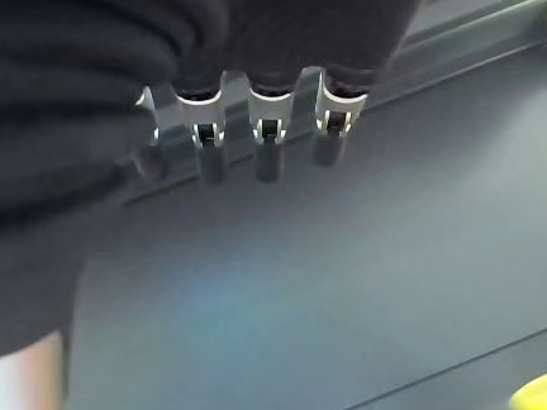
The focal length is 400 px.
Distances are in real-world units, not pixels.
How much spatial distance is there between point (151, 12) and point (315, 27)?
2.7cm

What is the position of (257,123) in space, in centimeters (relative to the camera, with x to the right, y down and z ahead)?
(-0.5, -2.8, 13.4)

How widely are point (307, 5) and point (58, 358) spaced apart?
0.249ft

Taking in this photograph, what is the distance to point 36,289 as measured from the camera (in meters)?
0.063

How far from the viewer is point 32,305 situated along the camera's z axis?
64 mm

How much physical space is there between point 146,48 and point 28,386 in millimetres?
61

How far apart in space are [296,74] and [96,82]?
0.043 meters

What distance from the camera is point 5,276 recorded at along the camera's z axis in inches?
2.32

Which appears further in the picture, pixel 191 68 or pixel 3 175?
pixel 191 68

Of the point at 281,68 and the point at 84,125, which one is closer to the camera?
the point at 84,125

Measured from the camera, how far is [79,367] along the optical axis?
34.4 cm

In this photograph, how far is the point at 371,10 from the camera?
0.066 m

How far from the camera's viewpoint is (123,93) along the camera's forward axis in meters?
0.061

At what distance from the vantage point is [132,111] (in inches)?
2.55

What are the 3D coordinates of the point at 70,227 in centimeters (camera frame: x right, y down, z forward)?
(-3.3, 0.4, 6.3)

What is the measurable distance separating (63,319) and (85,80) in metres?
0.043

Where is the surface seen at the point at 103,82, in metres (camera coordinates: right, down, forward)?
(-0.025, -0.018, 0.057)

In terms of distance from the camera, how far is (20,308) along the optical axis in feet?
0.206

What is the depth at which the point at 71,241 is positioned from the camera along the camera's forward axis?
64 mm
